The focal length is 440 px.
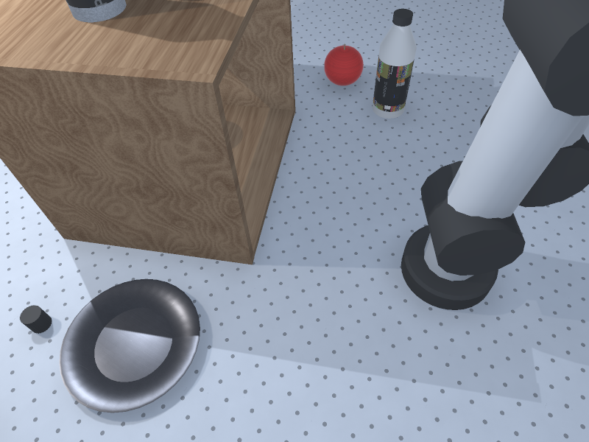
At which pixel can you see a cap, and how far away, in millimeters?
(35, 319), 556 millimeters

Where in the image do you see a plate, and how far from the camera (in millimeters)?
(129, 345), 556 millimeters

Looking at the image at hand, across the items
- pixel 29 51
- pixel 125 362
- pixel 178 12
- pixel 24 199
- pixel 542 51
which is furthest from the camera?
pixel 24 199

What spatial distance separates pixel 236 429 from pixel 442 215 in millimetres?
333

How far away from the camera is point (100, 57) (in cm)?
42.0

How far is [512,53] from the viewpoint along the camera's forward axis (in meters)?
0.918

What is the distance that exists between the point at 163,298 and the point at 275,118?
0.387 metres

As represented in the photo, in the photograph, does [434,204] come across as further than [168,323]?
No

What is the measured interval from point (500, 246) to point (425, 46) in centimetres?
62.8

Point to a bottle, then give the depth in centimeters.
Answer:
[394,67], 72.5 centimeters

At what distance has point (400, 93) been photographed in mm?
768

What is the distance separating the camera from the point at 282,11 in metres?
0.670

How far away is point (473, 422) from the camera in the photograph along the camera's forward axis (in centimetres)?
49.0

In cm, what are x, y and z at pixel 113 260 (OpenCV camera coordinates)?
(-26.4, 5.8, 64.2)

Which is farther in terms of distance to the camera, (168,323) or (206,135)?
(168,323)

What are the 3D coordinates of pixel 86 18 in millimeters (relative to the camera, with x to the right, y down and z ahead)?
(-217, -212, 459)

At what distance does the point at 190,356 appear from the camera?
53.4 cm

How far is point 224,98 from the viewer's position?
822 millimetres

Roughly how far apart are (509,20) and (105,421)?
576mm

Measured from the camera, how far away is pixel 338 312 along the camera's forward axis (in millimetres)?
577
